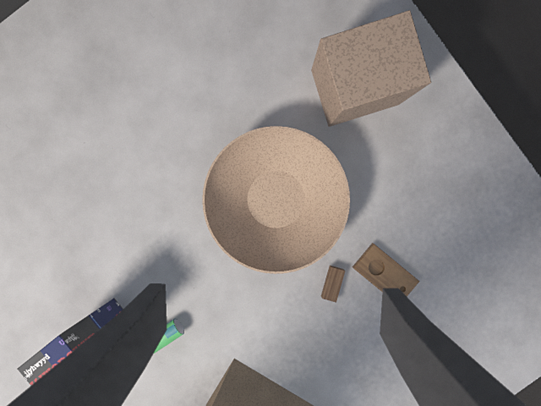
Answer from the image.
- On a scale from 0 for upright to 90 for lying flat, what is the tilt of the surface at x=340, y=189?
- Approx. 33°.
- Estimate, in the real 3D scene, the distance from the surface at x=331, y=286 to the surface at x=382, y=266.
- Approx. 65 mm.
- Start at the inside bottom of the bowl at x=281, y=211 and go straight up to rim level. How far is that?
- Approx. 46 mm.
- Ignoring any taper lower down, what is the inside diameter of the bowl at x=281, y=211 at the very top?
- Approx. 149 mm.
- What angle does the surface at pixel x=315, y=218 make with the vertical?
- Approx. 48°.
